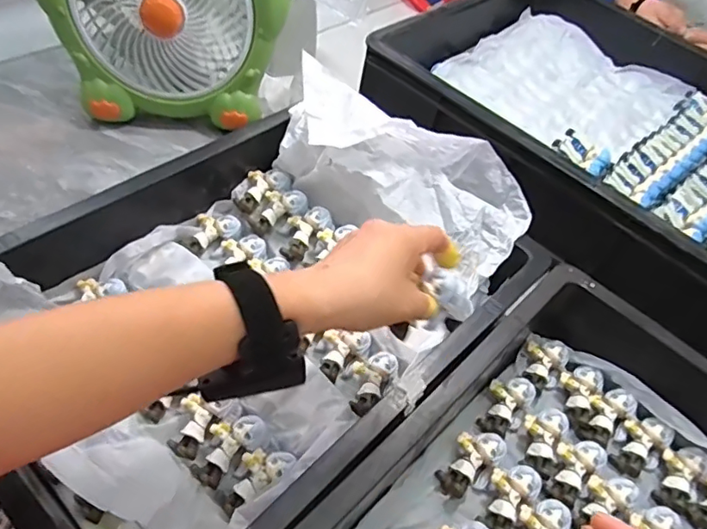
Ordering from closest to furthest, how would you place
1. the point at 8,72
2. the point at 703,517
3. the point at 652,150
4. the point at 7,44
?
the point at 703,517 < the point at 652,150 < the point at 8,72 < the point at 7,44

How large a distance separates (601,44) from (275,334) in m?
0.77

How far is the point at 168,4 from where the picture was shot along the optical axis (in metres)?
0.57

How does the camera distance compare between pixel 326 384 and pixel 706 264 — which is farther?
pixel 706 264

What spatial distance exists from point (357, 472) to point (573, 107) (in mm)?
603

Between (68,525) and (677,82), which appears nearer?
(68,525)

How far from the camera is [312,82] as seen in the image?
566 millimetres

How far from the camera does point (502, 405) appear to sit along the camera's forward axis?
46.2 cm

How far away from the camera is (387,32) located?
0.66 m

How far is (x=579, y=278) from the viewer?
0.49 m

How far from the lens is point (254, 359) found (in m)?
0.30

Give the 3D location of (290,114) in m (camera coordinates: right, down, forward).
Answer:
(-0.064, -0.148, 0.550)

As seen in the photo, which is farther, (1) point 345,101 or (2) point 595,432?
(1) point 345,101

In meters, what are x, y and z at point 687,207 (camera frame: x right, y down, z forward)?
(0.366, -0.060, 0.605)

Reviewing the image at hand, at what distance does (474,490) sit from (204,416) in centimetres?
23.0

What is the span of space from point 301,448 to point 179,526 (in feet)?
0.35

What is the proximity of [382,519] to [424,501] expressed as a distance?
0.04 metres

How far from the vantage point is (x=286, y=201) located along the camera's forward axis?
55.0 centimetres

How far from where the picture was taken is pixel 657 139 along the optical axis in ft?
2.21

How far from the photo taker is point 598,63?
0.82 metres

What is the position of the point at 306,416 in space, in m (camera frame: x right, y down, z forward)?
(-0.038, 0.124, 0.421)

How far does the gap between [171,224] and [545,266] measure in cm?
35.8

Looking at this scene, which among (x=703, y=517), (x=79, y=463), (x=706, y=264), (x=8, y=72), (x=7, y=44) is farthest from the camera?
(x=7, y=44)
